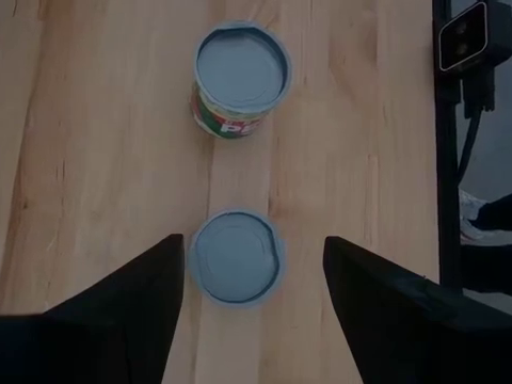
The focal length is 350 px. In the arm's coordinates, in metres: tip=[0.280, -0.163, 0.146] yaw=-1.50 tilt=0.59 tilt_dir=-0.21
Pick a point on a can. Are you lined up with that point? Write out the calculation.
Can: pixel (242, 63)
Spot straight below the gripper: (211, 264)
Error right in the picture: about 0.015 m
Error up in the picture: about 0.130 m
Picture right, in the arm's axes = (cos(yaw), sin(yaw)) = (cos(-1.50), sin(-1.50)) = (0.071, -0.997)
Picture up, in the arm's axes = (-sin(yaw), cos(yaw)) = (0.997, 0.071)
Move = error right * picture right + error up * picture up = 0.015 * (0.071, -0.997) + 0.130 * (0.997, 0.071) = (0.131, -0.006) m
New position = tip + move = (0.280, -0.163) + (0.131, -0.006) = (0.411, -0.169) m
Distance to move = sqrt(0.131^2 + (-0.006)^2) = 0.131 m
Lined up (within 0.02 m)? 0.131 >= 0.02, so no
